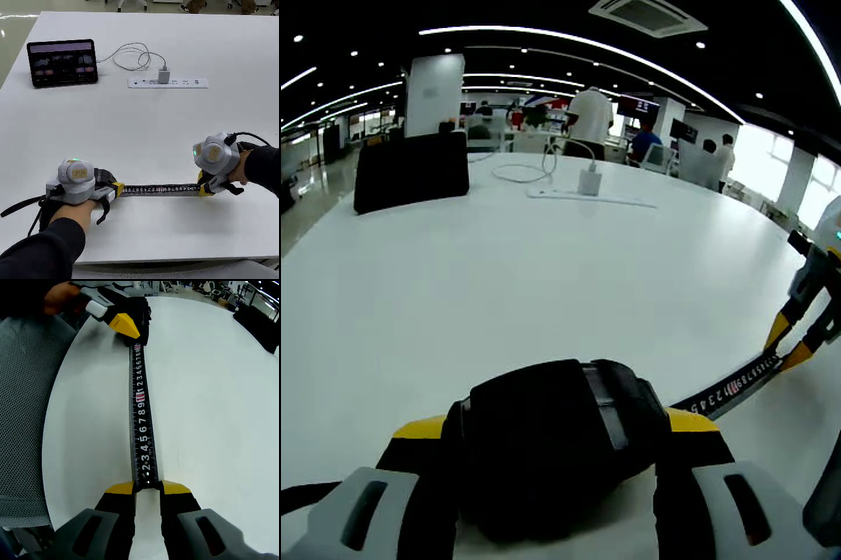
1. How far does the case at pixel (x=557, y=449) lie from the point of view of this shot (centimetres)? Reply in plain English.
Roughly 5.0 cm.
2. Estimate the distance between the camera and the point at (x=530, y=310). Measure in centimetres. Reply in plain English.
Maybe 21.0 cm.
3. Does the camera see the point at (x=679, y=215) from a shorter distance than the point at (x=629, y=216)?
no
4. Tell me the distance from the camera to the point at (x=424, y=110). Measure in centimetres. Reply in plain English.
The camera is 395.5 cm from the point at (x=424, y=110).
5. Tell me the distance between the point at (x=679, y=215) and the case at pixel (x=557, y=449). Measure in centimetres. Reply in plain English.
It comes to 60.7 cm.
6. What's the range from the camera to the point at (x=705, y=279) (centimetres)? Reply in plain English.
About 30.5 cm.
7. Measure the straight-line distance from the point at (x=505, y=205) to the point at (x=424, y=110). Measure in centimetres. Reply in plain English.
The distance is about 594.0 cm.
